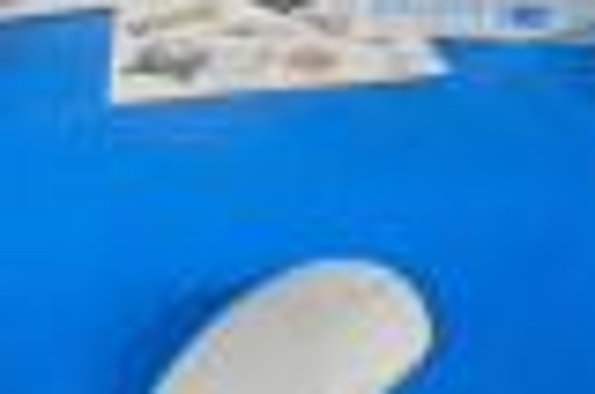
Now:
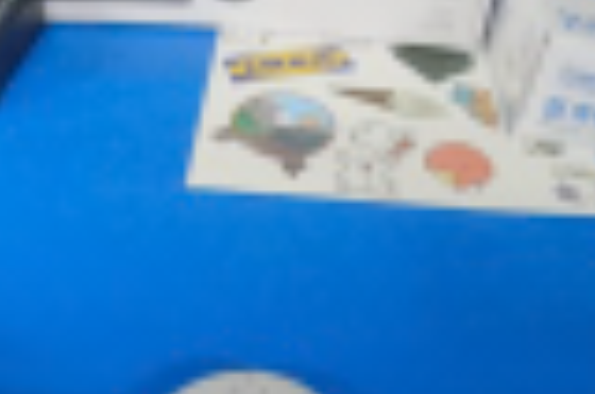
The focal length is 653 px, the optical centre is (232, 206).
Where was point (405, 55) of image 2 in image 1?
[262, 2]
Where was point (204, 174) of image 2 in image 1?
[118, 95]
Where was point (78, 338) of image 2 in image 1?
[45, 204]
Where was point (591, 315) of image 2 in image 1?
[426, 136]
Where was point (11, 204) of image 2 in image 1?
out of view
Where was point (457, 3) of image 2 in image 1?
out of view
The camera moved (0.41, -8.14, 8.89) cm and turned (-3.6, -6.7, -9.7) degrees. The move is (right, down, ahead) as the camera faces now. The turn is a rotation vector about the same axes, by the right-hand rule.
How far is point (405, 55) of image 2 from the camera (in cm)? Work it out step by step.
In image 1: (262, 2)
Lens distortion: too large to triangulate
Estimated depth ≈ 35.3 cm
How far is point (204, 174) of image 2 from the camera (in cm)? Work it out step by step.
In image 1: (118, 95)
Lens distortion: small
Corrected for the turn = (118, 95) rotated by (3.6, 6.7, 9.7) degrees = (218, 43)
Shift in y = 43 − 174 = -131 px
Pixels from centre = 43 − 206 = -163 px
Depth = (focal length × move down − pixels from centre × move ahead) / shift = (653 × (-8.14) − (-163) × 8.89) / (-131) = (-5315.42 − (-1449.07)) / (-131) = -3866.35 / (-131) = 29.5 cm
